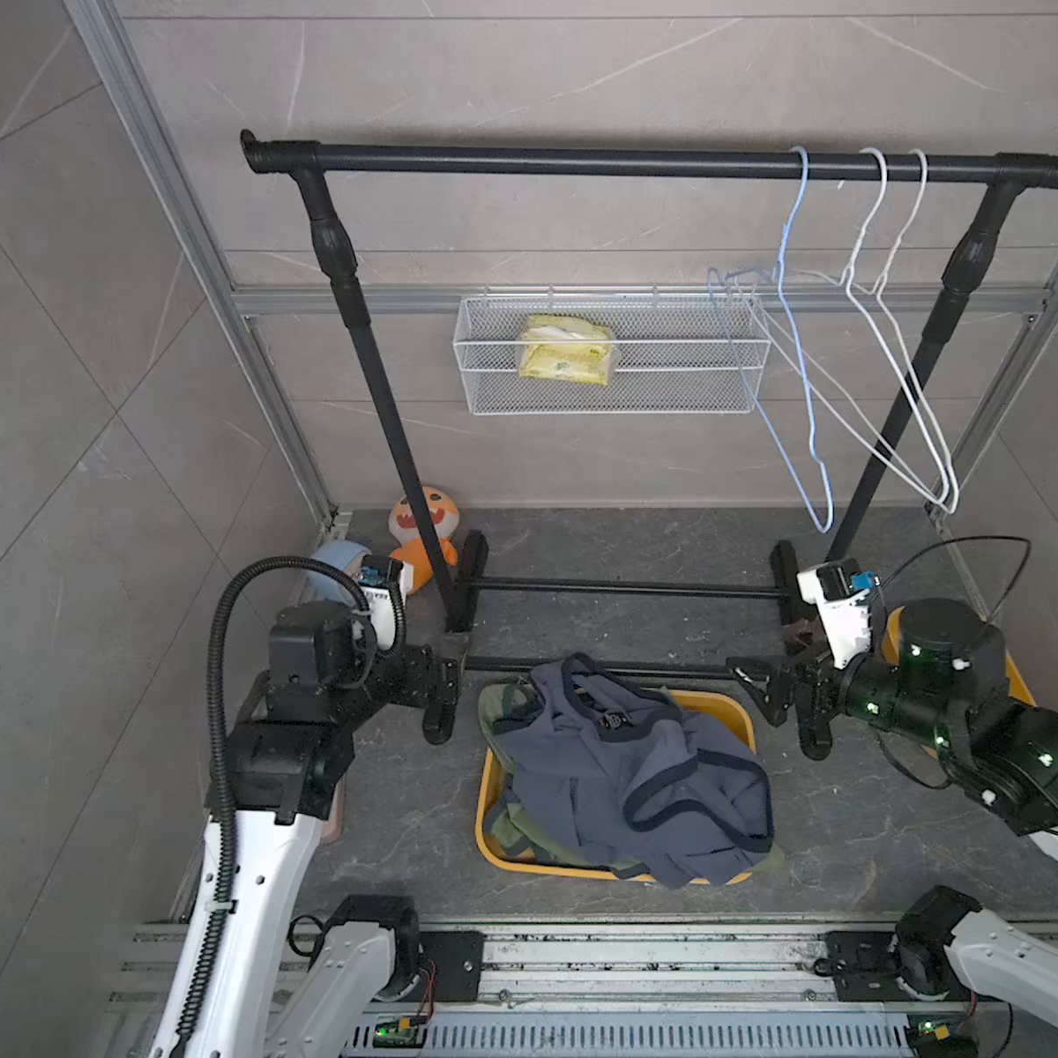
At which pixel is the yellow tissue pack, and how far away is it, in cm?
(555, 346), 87.9 cm
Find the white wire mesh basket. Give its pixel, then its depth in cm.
(536, 355), 88.3 cm
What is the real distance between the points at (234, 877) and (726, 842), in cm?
49.2
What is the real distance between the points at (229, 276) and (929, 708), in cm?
103.1
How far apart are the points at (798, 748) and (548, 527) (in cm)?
59.3
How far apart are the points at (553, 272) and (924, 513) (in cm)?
85.0
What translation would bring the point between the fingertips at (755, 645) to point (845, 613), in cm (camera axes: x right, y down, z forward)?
5.5, -4.2, -9.9
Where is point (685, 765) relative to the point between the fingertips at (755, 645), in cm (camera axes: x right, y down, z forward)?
-6.8, 13.5, 3.4
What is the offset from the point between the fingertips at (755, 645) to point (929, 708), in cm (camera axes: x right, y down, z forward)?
10.5, 3.1, -14.8
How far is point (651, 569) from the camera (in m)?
1.144
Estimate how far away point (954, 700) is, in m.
0.487
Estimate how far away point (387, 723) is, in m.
0.956
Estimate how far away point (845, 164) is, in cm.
50.5
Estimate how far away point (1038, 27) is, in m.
0.711
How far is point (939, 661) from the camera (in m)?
0.480
